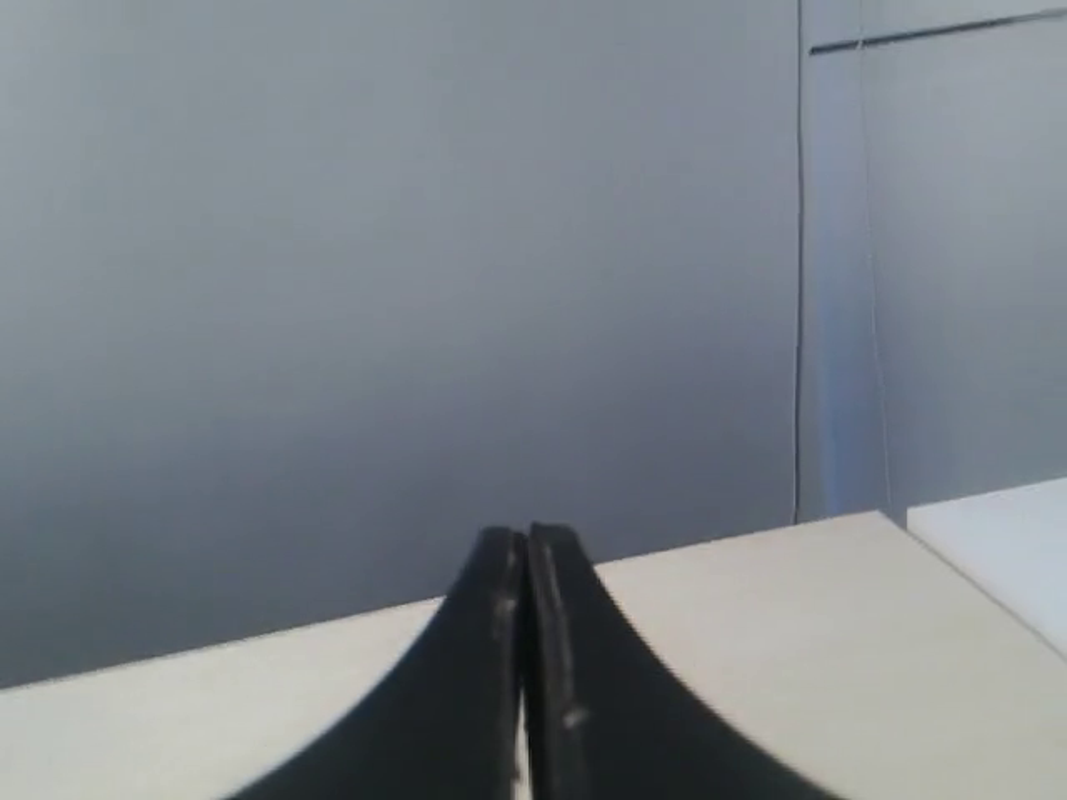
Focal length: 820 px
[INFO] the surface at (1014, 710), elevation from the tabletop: 0 mm
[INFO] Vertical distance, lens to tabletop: 368 mm
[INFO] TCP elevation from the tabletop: 305 mm
